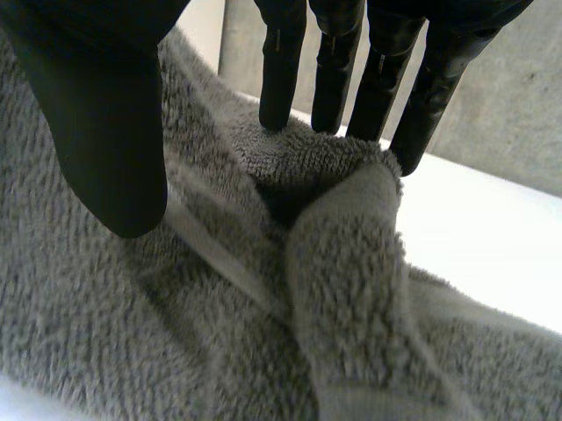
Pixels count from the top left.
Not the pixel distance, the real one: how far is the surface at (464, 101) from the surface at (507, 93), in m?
0.060 m
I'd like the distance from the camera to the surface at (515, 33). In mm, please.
501 mm
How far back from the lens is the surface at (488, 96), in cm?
53.8 cm
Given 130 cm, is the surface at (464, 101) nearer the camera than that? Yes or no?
yes
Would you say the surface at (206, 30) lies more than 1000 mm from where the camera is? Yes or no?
no
